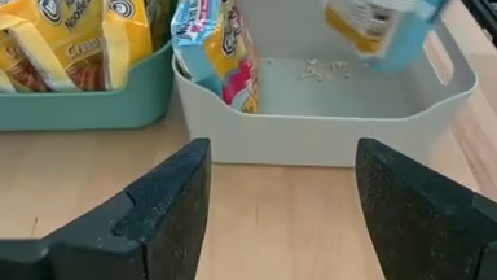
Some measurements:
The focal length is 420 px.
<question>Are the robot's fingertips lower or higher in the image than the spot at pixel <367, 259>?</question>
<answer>higher</answer>
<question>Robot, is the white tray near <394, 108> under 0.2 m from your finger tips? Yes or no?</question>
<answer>no</answer>
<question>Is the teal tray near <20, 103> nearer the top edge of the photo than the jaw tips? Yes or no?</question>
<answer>yes</answer>
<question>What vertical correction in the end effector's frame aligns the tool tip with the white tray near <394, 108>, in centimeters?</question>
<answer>down by 8.9 cm</answer>
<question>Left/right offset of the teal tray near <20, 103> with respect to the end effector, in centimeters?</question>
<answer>left by 16.4 cm</answer>
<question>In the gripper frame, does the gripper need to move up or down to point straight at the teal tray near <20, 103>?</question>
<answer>down</answer>
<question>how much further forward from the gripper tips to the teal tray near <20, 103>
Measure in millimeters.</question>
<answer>167 mm</answer>
